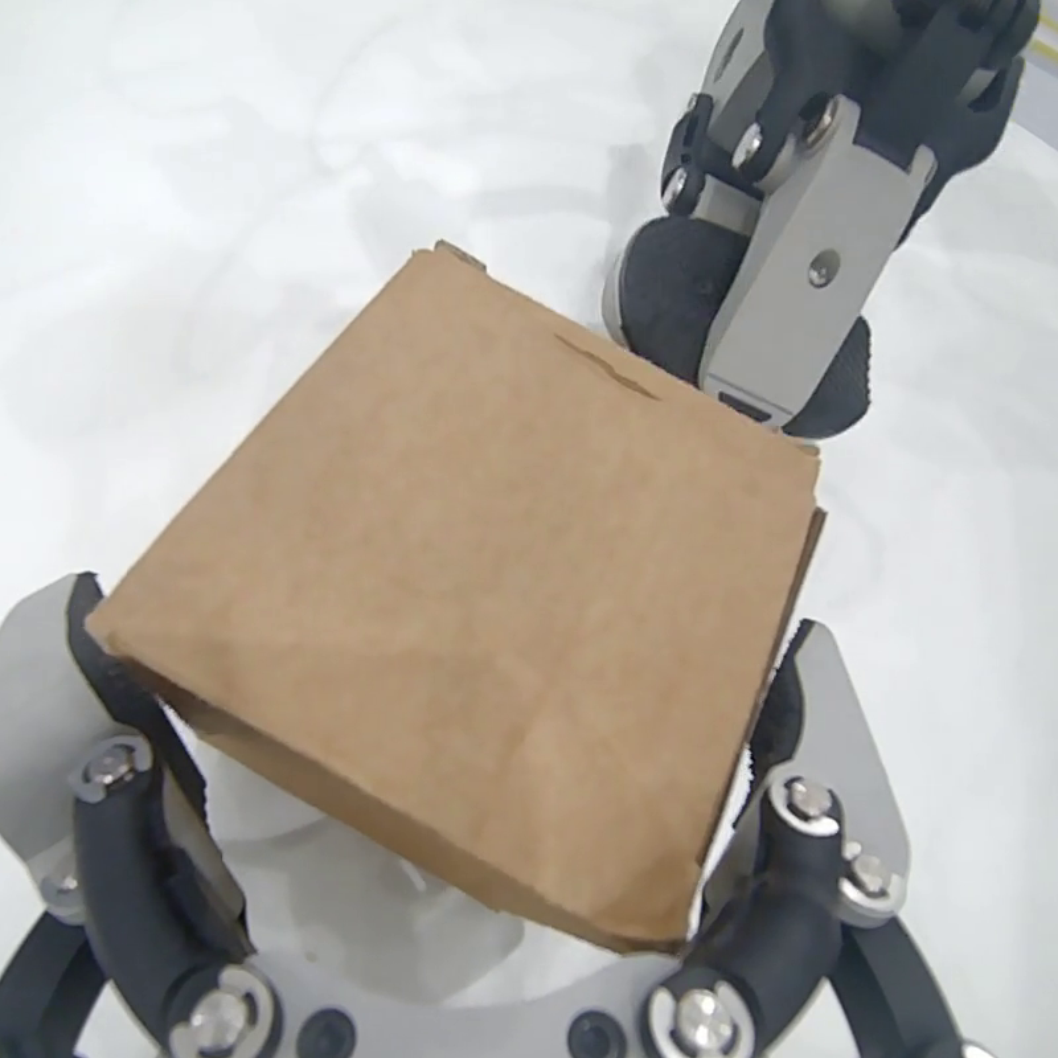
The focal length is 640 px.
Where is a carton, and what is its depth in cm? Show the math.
Pixel: (479, 575)
Edge pixels: (239, 447), (746, 732)
Span in pixels = √((746 - 239)² + (732 - 447)²) = 582 px
Physical span ≈ 8.5 cm
Distance = focal length · physical span / span in pixels = 640 · 8.5 / 582 = 9.3 cm
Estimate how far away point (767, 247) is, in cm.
11.2
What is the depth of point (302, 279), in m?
0.20
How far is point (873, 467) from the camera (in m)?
0.23
